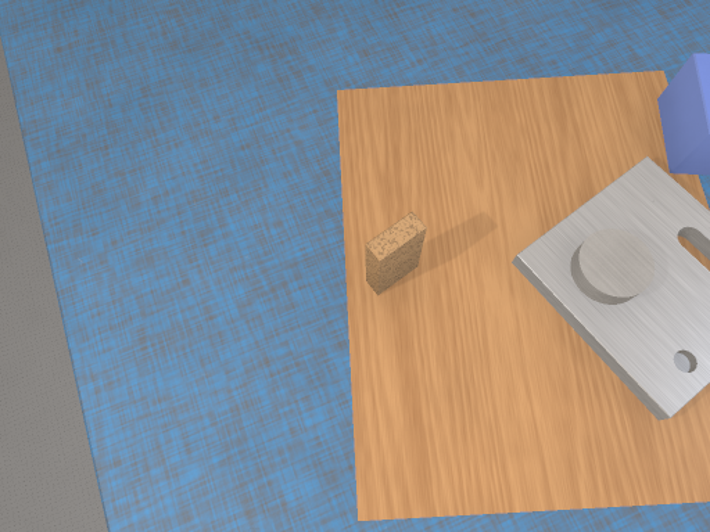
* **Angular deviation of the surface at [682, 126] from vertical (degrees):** 0
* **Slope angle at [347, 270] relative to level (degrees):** 3
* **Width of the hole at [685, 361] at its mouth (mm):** 12
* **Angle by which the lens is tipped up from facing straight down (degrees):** 21
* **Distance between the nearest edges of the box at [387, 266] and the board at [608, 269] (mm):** 57
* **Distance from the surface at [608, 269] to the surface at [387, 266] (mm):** 121
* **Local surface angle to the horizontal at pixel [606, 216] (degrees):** 0
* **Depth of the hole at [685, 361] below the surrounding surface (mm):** 7
